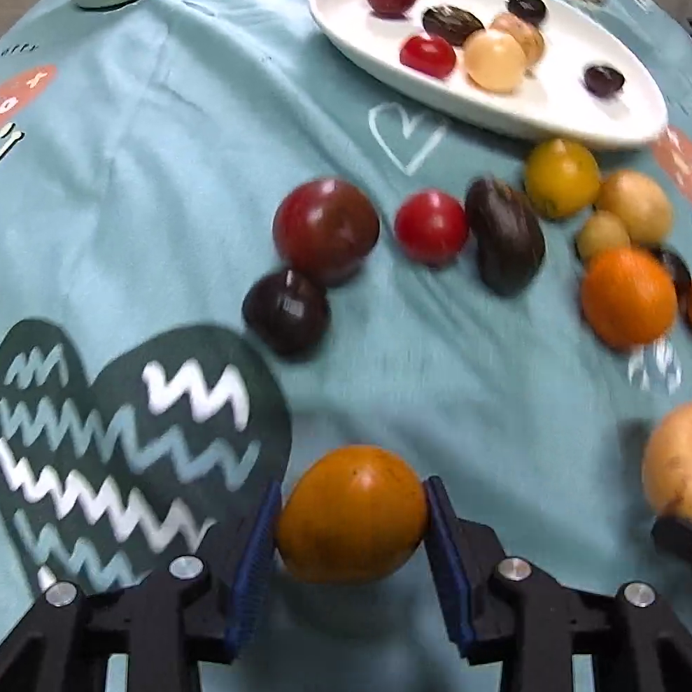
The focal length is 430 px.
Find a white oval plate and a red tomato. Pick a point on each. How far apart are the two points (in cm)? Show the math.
White oval plate: pixel (552, 102), depth ≈ 21.2 cm
Red tomato: pixel (432, 229), depth ≈ 15.4 cm
Difference in the image plane ≈ 15.5 cm
Depth difference = 21.2 - 15.4 = 5.8 cm
Total distance = √(difference in the image plane² + depth difference²) = √(15.5² + 5.8²) = 16.5 cm
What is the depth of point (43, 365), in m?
0.145
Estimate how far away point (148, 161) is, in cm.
18.0
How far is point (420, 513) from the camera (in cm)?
10.8
